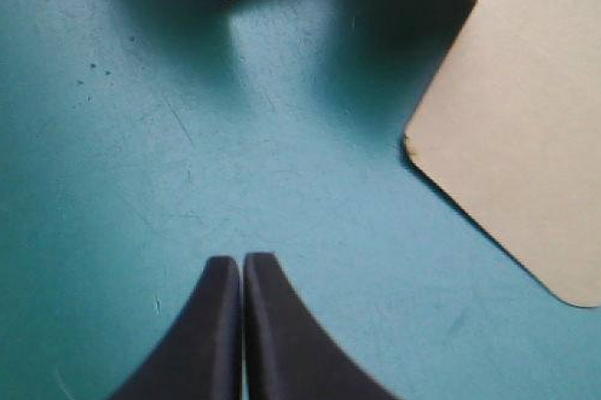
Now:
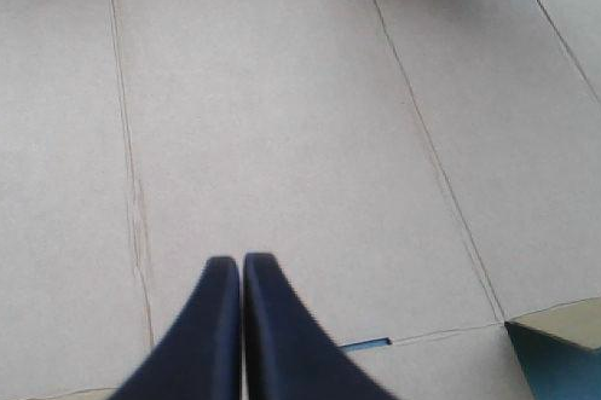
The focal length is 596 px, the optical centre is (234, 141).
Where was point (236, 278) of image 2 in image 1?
on the gripper
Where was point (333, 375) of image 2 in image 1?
on the gripper
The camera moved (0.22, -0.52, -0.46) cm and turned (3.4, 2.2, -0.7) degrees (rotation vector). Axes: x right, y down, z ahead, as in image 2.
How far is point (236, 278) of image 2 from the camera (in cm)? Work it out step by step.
Match in image 1: it moves with the camera, so can't triangulate
Depth by eye ~ 10.4 cm
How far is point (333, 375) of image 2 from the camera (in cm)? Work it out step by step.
Match in image 1: it moves with the camera, so can't triangulate
Depth by eye ~ 7.5 cm
